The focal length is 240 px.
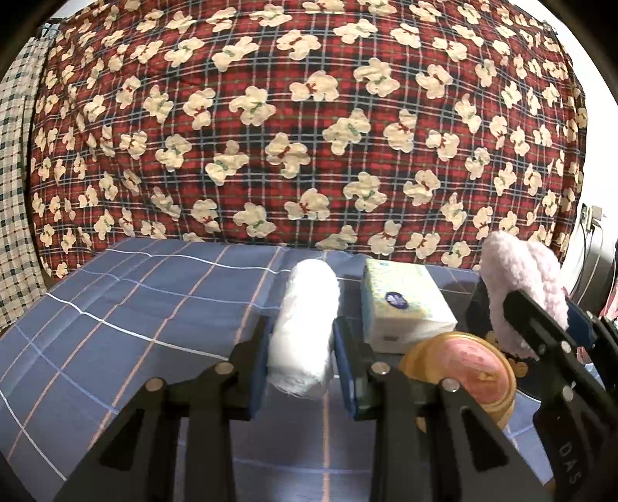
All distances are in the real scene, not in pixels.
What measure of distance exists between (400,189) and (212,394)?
0.418 m

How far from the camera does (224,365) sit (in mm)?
79

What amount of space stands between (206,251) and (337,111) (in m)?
0.328

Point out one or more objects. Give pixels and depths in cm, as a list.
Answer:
- white gauze roll [307,324]: 10.6 cm
- white tissue pack [402,309]: 21.4 cm
- red bear-print quilt [309,135]: 33.8 cm
- blue checked tablecloth [135,309]: 24.4 cm

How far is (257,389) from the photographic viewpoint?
76 millimetres

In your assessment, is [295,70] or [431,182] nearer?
[295,70]

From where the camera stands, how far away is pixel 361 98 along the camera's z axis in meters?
0.302

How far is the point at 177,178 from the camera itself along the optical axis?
1.222ft

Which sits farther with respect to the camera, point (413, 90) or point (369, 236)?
point (369, 236)

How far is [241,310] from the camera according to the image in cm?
27.2

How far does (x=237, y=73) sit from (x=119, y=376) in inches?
17.51

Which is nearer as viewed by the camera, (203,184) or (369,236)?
(203,184)

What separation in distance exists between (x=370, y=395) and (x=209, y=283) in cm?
29.9

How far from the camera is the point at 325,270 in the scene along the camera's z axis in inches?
5.75

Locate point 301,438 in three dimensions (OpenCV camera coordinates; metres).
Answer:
(-0.001, 0.130, 0.142)

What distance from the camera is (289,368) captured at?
9.0cm

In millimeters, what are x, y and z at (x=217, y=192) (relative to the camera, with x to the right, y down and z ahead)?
(-152, -127, 389)

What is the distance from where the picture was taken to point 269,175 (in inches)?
14.70
